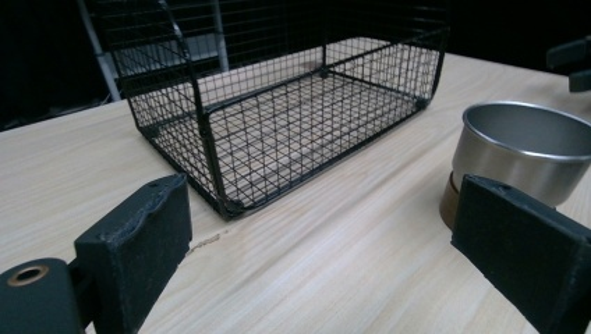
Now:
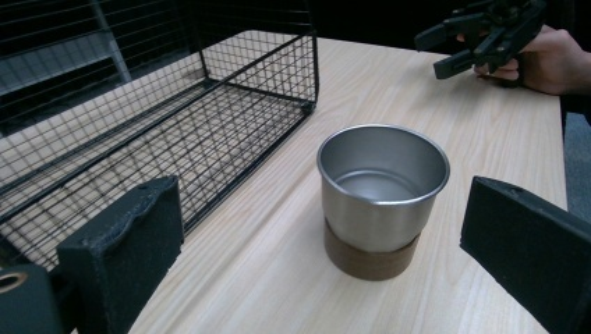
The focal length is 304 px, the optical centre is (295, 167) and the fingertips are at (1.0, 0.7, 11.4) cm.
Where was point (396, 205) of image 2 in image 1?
[545, 160]
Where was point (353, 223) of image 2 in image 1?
[492, 176]
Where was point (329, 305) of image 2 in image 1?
[448, 257]
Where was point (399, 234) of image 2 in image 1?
[537, 197]
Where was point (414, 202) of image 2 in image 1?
[564, 161]
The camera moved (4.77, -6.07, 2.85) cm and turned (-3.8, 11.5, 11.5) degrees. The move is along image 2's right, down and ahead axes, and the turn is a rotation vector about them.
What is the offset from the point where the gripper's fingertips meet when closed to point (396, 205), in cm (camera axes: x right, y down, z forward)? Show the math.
In image 1: (545, 160)
Lens distortion: small
Without the rotation = (545, 160) rotated by (3.8, -11.5, -11.5) degrees = (451, 104)
Parallax in y = 104 - 205 = -101 px
Pixels from centre = 104 - 167 = -63 px
Depth = (focal length × move down - pixels from centre × move ahead) / parallax = (304 × (-6.07) - (-63) × 2.85) / (-101) = (-1845.28 - (-179.55)) / (-101) = -1665.73 / (-101) = 16.5 cm
Right of the camera = (x - centre x) × depth / focal length = (396 - 295) × 16.5 / 304 = 5.5 cm
Down from the camera = (y - centre y) × depth / focal length = (205 - 167) × 16.5 / 304 = 2.1 cm
Offset = (right, down, depth) - fingertips = (5.5, 2.1, 16.5) - (1.0, 0.7, 11.4) = (4.5, 1.4, 5.1) cm
Between the fingers? no
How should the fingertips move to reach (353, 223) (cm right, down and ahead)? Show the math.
In image 1: (492, 176)
Lens distortion: small
Without the rotation = (492, 176) rotated by (3.8, -11.5, -11.5) degrees = (412, 126)
Parallax in y = 126 - 223 = -97 px
Pixels from centre = 126 - 167 = -41 px
Depth = (focal length × move down - pixels from centre × move ahead) / parallax = (304 × (-6.07) - (-41) × 2.85) / (-97) = (-1845.28 - (-116.85)) / (-97) = -1728.43 / (-97) = 17.8 cm
Right of the camera = (x - centre x) × depth / focal length = (353 - 295) × 17.8 / 304 = 3.4 cm
Down from the camera = (y - centre y) × depth / focal length = (223 - 167) × 17.8 / 304 = 3.3 cm
Offset = (right, down, depth) - fingertips = (3.4, 3.3, 17.8) - (1.0, 0.7, 11.4) = (2.4, 2.6, 6.4) cm
Between the fingers? no
